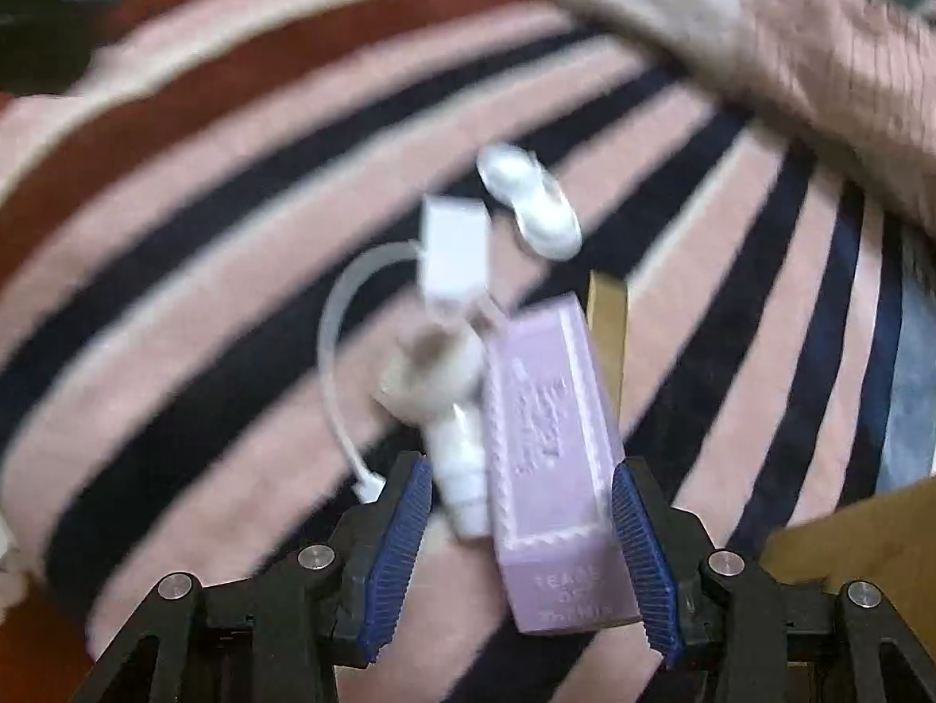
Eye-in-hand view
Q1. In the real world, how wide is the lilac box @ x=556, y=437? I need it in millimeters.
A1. 39

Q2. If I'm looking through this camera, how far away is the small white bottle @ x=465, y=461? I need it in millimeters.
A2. 152

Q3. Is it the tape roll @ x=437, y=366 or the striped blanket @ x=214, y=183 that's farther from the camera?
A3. striped blanket

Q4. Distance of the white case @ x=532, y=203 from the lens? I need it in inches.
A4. 8.7

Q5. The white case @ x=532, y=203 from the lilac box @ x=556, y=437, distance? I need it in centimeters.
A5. 12.2

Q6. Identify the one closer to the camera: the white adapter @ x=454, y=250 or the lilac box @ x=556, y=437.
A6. lilac box

